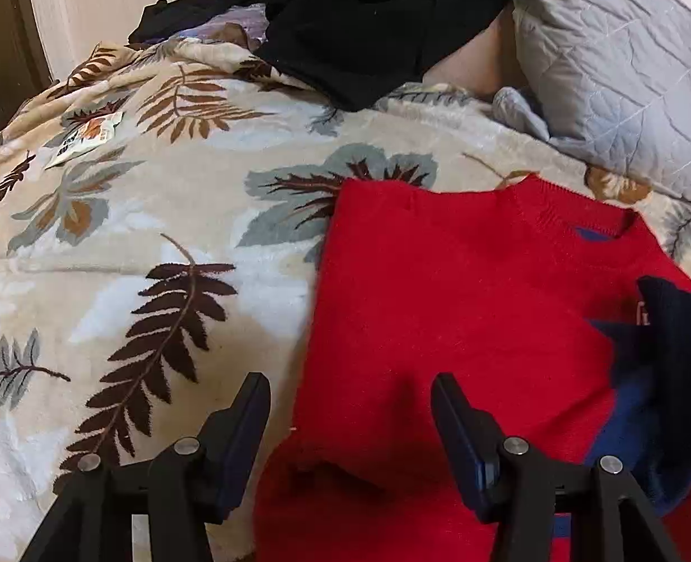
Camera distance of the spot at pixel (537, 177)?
The camera is separated from the spot at pixel (537, 177) by 25.1 cm.
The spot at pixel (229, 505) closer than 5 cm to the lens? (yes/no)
No
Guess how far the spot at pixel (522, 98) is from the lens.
The spot at pixel (522, 98) lies at roughly 30.9 cm from the camera.
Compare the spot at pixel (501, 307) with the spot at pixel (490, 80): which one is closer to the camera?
Between the spot at pixel (501, 307) and the spot at pixel (490, 80), the one more in the foreground is the spot at pixel (501, 307).
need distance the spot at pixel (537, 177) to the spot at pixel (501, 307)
The actual distance between the spot at pixel (537, 177) and the spot at pixel (501, 307) is close to 15.1 cm.
